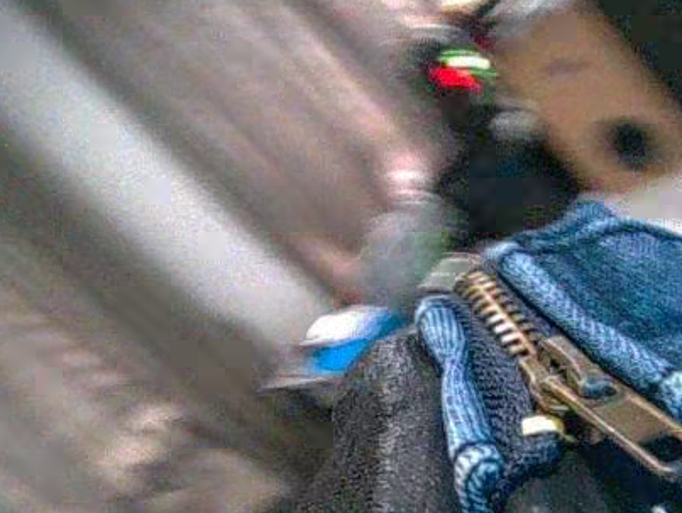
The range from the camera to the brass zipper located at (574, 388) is 69 mm.
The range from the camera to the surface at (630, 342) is 76 mm.
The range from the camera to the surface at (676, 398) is 68 mm.
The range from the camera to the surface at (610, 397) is 68 mm.
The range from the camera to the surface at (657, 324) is 85 mm.
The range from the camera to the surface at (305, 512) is 65 mm.
